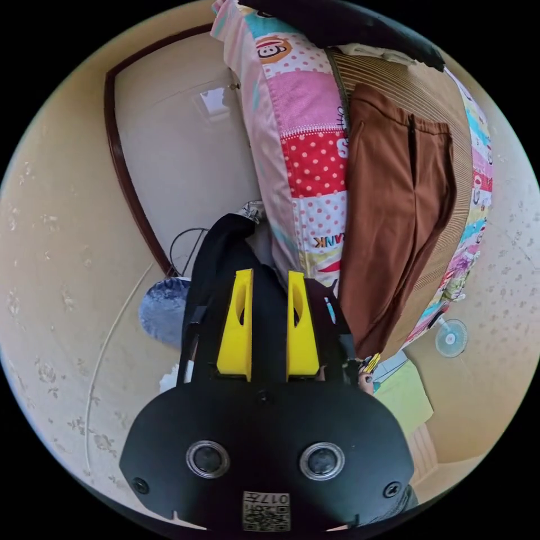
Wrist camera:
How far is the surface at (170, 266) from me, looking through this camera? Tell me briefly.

The z-distance from the camera to the surface at (170, 266) is 106 cm.

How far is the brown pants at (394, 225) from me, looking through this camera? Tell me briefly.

The z-distance from the camera to the brown pants at (394, 225) is 31 cm.

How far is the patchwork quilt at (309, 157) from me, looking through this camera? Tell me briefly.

The z-distance from the camera to the patchwork quilt at (309, 157) is 24 cm.

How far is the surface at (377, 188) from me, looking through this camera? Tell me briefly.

The z-distance from the camera to the surface at (377, 188) is 26 cm.

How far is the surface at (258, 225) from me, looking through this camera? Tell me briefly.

The z-distance from the camera to the surface at (258, 225) is 89 cm.

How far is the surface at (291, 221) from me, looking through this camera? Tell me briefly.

The z-distance from the camera to the surface at (291, 221) is 36 cm.

